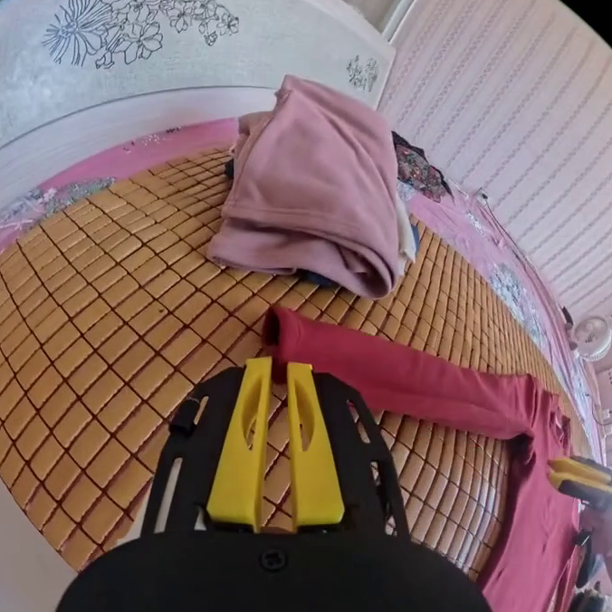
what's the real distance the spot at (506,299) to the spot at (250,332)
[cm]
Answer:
71.3
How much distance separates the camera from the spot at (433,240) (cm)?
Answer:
54.3
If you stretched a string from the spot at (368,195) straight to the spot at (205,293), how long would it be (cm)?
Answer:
21.3
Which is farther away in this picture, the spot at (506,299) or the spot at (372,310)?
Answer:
spot at (506,299)
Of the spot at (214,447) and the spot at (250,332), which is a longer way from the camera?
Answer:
spot at (250,332)
